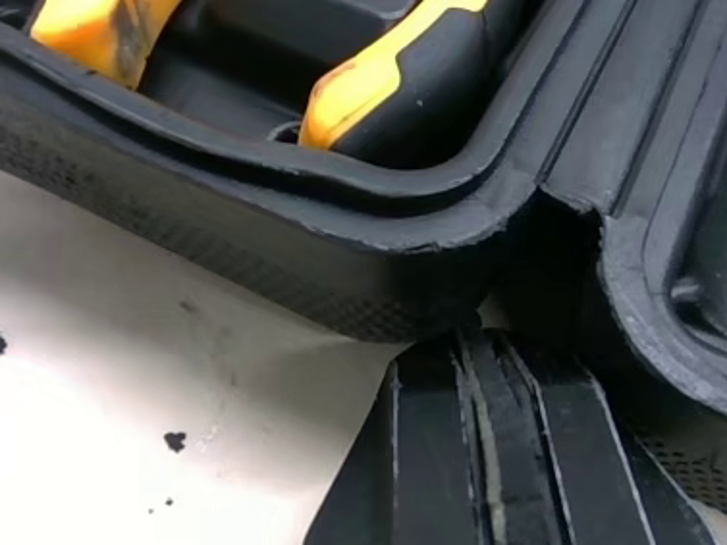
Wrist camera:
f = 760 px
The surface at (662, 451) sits 8 cm from the camera.
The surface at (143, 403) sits 10 cm from the camera.
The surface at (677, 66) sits 9 cm from the camera.
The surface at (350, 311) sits 9 cm from the camera.
